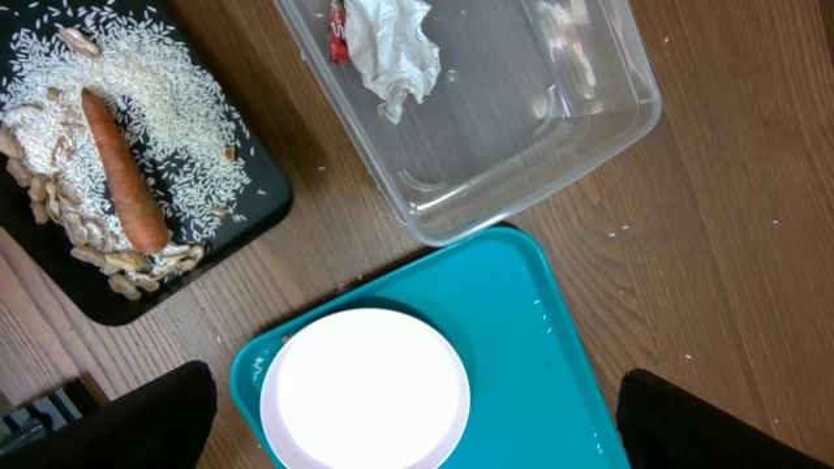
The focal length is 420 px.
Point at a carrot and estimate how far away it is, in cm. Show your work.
Pixel: (137, 209)
Edges: (86, 89), (155, 252)
Apparent span = √((155 − 86)² + (252 − 89)²) = 177 px
True span ≈ 13.0 cm
Depth = focal length × true span ÷ apparent span = 420 × 13.0 ÷ 177 = 30.8 cm
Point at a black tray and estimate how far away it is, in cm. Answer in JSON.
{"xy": [106, 306], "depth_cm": 33.6}
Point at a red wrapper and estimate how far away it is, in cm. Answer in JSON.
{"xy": [340, 56], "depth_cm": 32.1}
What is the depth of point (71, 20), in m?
0.30
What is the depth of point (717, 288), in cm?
42.8
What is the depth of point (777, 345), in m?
0.45
